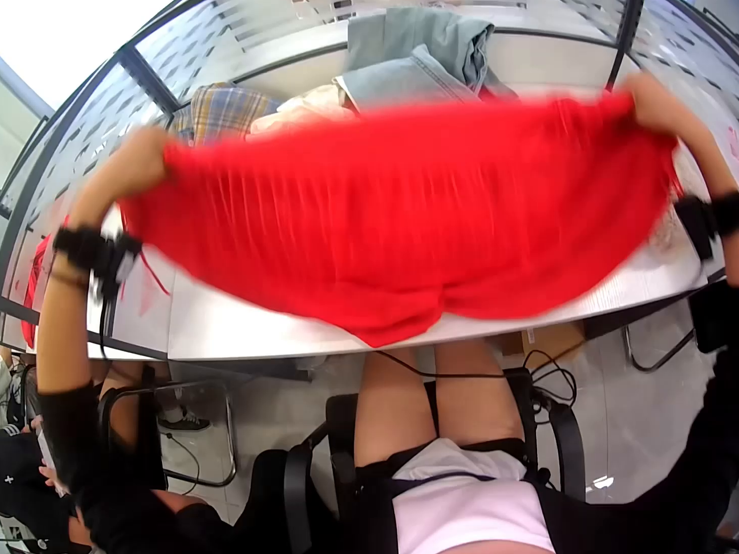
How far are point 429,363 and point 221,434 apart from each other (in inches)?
38.00

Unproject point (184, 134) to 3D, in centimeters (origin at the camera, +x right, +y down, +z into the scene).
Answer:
(-32.9, -25.9, 44.4)

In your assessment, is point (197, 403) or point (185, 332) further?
point (197, 403)

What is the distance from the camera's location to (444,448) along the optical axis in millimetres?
437

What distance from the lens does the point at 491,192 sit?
25.8cm

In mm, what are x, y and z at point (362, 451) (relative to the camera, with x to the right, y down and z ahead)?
(-11, 328, 521)

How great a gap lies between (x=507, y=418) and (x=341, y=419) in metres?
0.34

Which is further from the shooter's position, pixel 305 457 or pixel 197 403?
pixel 197 403

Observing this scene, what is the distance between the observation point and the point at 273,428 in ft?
3.52

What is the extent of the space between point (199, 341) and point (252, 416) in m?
0.79

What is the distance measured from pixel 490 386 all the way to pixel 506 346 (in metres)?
0.40

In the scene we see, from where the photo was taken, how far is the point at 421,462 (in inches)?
16.47

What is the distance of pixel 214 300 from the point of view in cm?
46.3

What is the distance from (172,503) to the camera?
0.38 meters

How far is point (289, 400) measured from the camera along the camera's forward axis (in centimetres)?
108.5

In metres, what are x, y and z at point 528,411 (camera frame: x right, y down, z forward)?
(0.334, 0.278, 0.547)

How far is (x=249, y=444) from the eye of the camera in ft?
3.46

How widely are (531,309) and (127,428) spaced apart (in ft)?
3.21

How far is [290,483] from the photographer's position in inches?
16.52

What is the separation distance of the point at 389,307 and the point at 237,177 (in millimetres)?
222
